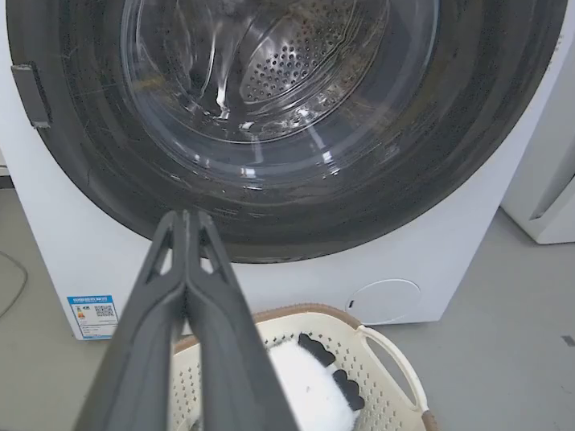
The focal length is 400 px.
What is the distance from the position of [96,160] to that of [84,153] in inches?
0.61

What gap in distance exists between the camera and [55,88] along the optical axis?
0.33 metres

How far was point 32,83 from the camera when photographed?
1.018 ft

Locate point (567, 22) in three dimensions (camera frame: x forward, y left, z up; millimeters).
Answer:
(426, -269, 189)

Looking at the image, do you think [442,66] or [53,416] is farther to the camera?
[53,416]

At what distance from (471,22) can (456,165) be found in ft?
0.47

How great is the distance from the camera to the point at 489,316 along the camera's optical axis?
2.575 ft

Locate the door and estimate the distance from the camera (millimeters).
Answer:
(86, 121), 358 millimeters

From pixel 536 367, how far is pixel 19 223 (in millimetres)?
1082

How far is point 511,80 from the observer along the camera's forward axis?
408mm

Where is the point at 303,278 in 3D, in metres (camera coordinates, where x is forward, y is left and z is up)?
(0.593, -0.020, -0.092)

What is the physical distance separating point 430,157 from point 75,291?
49.5cm

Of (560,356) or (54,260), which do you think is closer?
(54,260)

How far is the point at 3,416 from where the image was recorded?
1.729 ft

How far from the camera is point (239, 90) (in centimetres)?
44.9

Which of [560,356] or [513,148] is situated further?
[560,356]

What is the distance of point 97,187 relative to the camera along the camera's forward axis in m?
0.40

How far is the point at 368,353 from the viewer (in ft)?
1.75
